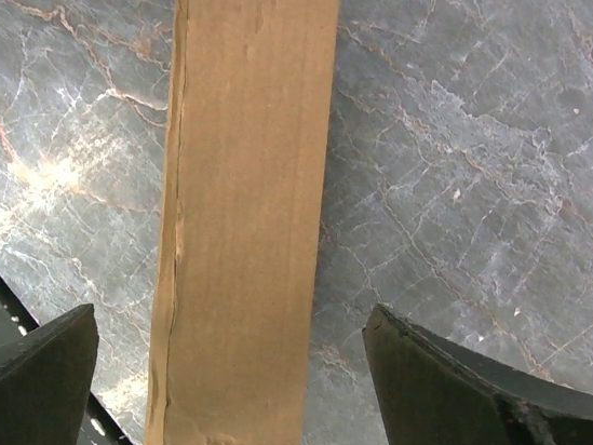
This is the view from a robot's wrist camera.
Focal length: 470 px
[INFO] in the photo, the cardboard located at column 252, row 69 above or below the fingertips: above
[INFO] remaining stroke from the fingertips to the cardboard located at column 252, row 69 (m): 0.050
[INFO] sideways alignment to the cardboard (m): right 0.007
